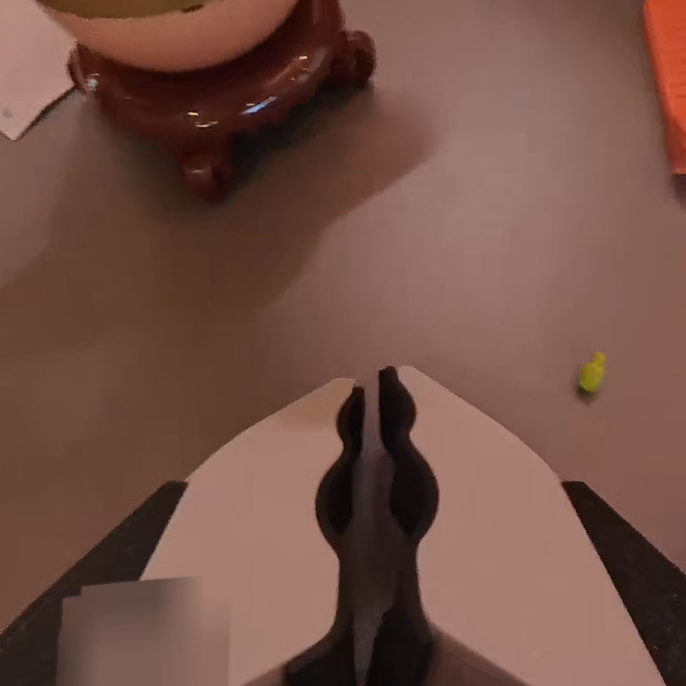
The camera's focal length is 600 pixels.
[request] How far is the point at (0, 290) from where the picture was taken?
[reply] 19.1cm.
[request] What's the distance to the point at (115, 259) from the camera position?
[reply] 19.1cm.
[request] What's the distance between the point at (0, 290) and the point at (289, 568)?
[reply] 15.4cm.
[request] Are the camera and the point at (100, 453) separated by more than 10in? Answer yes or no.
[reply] No.
